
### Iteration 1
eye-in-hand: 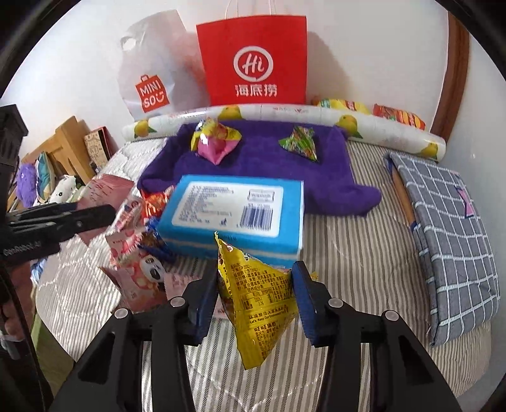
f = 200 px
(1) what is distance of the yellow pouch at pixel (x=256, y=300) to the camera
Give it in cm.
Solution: 9.2 centimetres

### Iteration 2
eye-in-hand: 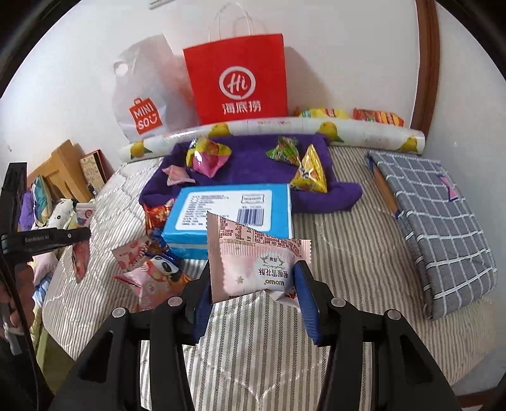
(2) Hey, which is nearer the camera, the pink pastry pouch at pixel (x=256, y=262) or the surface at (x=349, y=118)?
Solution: The pink pastry pouch at pixel (x=256, y=262)
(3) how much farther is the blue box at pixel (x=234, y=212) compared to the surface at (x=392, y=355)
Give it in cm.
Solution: 18.6 centimetres
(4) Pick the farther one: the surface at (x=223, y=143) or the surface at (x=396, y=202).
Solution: The surface at (x=223, y=143)
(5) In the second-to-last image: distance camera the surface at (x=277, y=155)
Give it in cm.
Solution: 34.7 centimetres
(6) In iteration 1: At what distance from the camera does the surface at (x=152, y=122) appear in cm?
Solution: 40.0 centimetres
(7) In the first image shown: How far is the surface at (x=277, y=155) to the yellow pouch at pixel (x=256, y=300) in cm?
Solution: 30.0 centimetres
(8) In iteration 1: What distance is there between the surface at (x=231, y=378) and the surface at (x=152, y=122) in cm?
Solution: 53.1 centimetres
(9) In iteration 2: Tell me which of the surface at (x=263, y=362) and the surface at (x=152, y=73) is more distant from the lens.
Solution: The surface at (x=152, y=73)
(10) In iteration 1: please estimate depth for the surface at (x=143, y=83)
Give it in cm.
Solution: 33.8 centimetres
